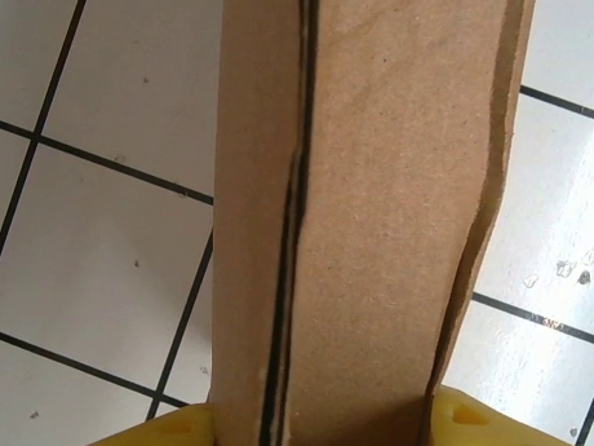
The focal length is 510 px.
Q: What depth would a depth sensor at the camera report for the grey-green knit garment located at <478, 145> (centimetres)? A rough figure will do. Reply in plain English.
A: I'd need a view that shows the grey-green knit garment, and this one doesn't.
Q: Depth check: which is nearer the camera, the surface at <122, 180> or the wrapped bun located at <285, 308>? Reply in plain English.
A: I don't see the wrapped bun anywhere in the frame.
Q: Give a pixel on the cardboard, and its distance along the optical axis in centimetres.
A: <371, 185>, 7 cm
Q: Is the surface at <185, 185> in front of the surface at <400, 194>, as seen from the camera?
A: no
